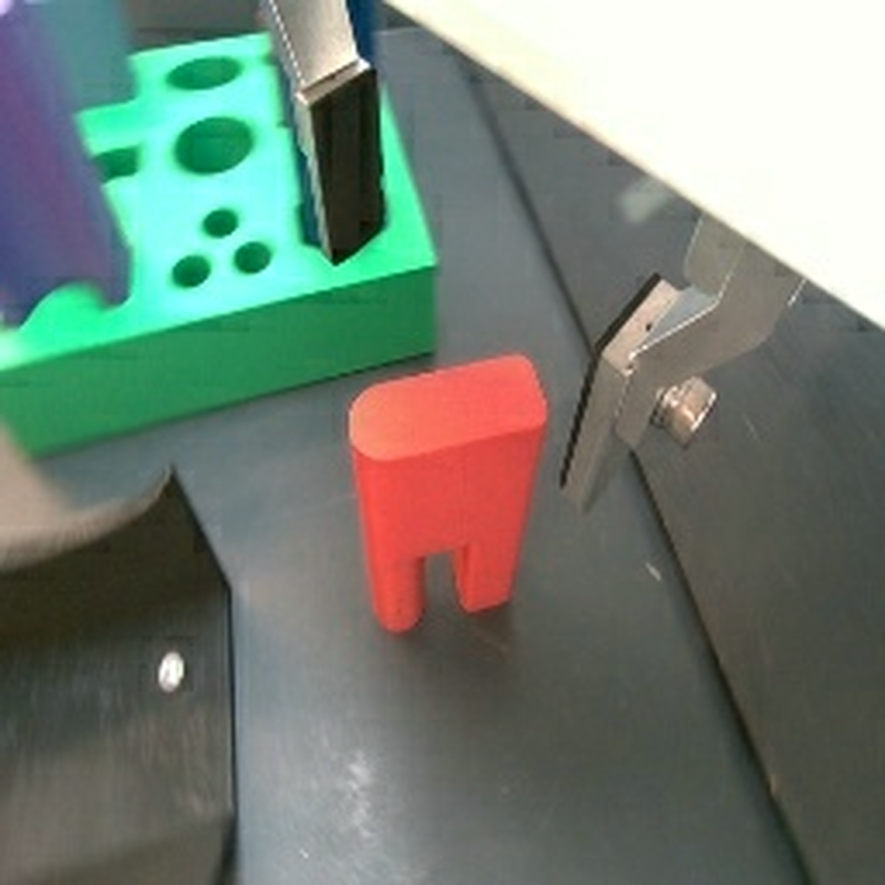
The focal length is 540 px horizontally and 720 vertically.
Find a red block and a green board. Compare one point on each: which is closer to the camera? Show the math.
Red block: at (447, 458), depth ≈ 17.0 cm
Green board: at (229, 302), depth ≈ 26.8 cm
Compare the depths: 17.0 < 26.8
Closer to the camera: red block
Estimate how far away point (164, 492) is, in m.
0.194
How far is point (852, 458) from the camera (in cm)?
20.9
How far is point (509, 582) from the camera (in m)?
0.238
